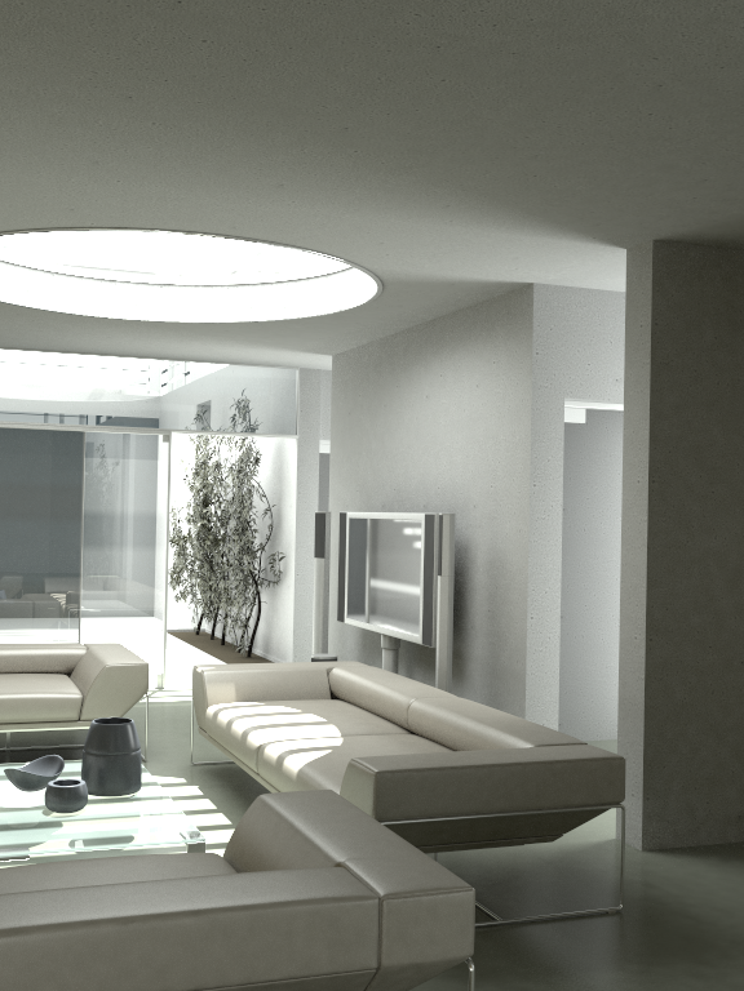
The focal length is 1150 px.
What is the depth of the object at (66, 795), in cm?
474.0
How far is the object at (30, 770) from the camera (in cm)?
507.1
